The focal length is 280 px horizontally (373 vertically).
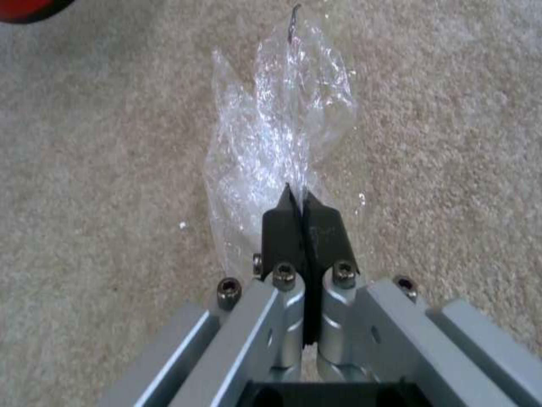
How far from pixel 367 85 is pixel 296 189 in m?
0.136

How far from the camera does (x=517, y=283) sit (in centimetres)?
16.1

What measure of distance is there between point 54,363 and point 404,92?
0.280 m

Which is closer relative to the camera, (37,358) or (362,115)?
(37,358)

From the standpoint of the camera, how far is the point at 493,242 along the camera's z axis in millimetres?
171

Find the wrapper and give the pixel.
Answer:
(282,130)

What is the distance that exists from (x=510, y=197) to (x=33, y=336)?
0.311m

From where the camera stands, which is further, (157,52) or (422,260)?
(157,52)

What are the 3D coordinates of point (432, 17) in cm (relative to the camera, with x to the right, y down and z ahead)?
(15.1, -13.2, 25.7)

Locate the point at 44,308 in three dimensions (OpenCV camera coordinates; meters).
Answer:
(-0.144, 0.050, 0.174)

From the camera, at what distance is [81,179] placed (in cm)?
21.2

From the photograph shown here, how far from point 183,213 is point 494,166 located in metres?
0.221

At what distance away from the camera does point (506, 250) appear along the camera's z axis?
0.169m

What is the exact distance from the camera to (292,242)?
0.105 metres

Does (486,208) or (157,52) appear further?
(157,52)

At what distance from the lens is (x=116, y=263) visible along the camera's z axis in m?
0.183

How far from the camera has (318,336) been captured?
0.325 feet

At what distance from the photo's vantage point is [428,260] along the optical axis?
16.9 centimetres
